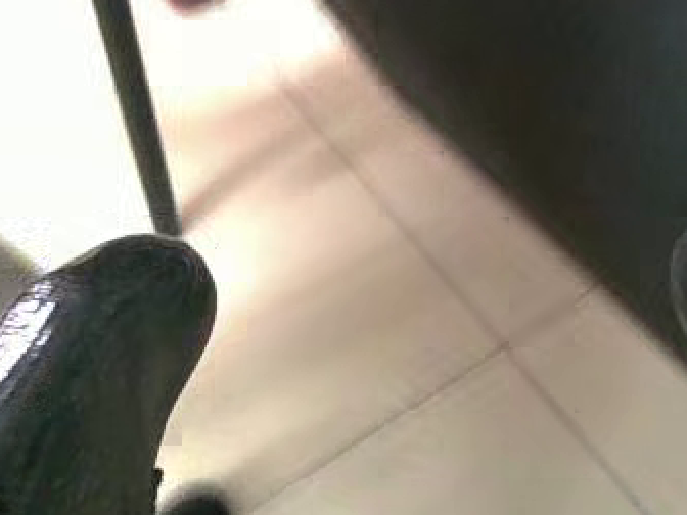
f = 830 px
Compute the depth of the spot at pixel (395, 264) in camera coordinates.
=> roughly 90.0 cm
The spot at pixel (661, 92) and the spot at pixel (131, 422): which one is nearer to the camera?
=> the spot at pixel (131, 422)
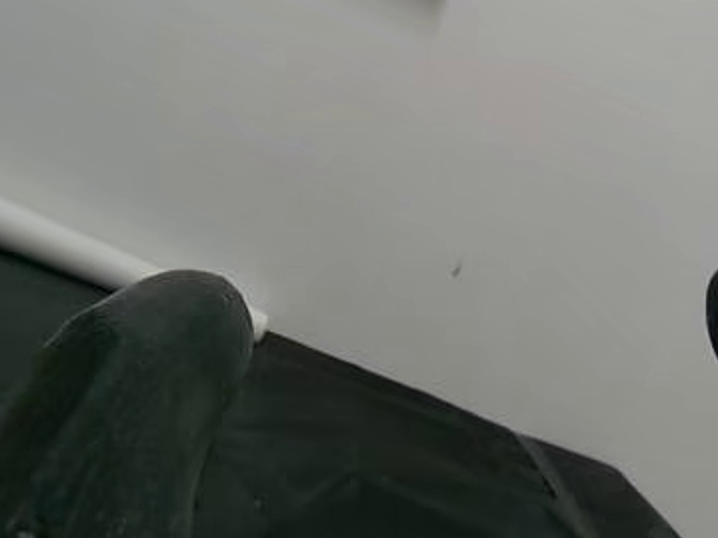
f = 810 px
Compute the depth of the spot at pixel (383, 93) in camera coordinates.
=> roughly 61.4 cm
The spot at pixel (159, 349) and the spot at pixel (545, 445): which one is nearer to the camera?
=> the spot at pixel (159, 349)
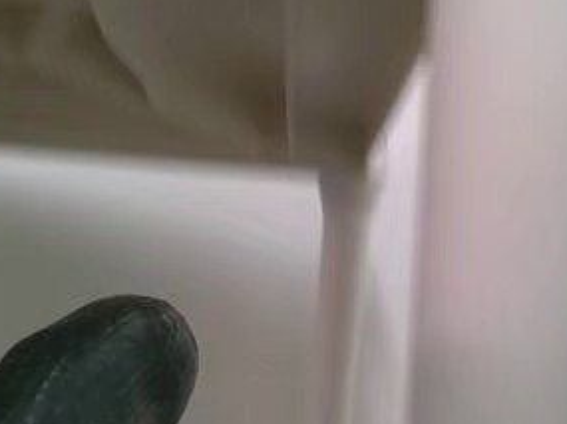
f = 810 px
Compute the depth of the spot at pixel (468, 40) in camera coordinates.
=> roughly 9.9 cm
